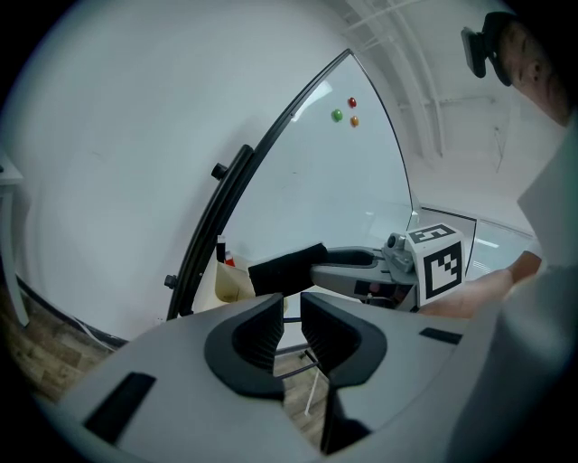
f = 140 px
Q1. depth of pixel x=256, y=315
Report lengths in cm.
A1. roughly 7.4 cm

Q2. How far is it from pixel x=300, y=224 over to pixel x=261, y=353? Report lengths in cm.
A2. roughly 24.1 cm

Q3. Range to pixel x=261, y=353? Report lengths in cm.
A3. roughly 7.4 cm

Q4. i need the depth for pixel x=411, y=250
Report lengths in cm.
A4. roughly 12.6 cm

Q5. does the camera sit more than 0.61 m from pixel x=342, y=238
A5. no

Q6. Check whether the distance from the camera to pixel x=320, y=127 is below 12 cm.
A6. no

